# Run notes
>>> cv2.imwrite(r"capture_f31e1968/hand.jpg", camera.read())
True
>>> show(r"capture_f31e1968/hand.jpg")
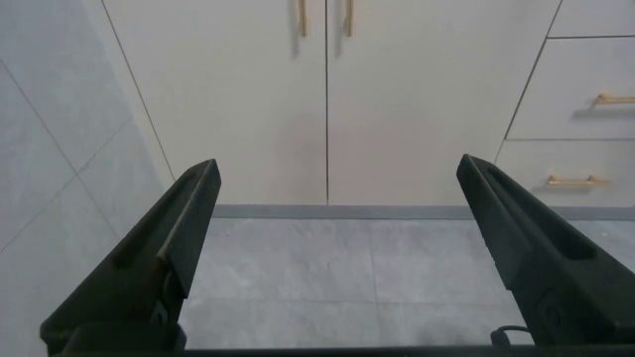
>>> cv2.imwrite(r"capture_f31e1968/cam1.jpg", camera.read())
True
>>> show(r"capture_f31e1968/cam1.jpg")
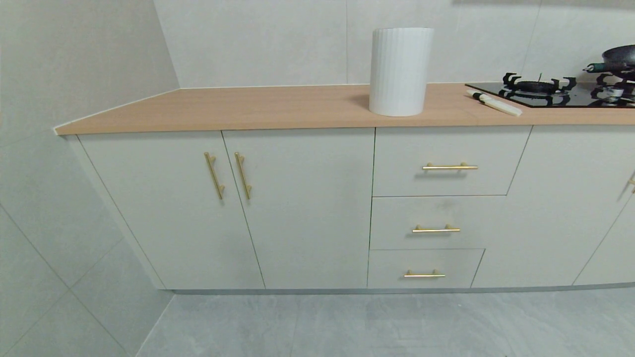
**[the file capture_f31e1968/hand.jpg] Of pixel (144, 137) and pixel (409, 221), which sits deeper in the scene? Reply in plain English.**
That's pixel (409, 221).

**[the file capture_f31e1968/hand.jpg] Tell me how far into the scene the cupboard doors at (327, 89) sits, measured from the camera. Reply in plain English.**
That's 69.1 cm.

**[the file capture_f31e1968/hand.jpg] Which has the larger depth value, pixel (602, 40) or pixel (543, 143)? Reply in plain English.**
Pixel (543, 143) is further.

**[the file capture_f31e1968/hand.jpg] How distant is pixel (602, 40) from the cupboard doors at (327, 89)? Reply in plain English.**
My estimate is 53.7 cm.

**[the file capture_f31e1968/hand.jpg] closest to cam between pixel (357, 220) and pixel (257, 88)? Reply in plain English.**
Closer: pixel (257, 88)

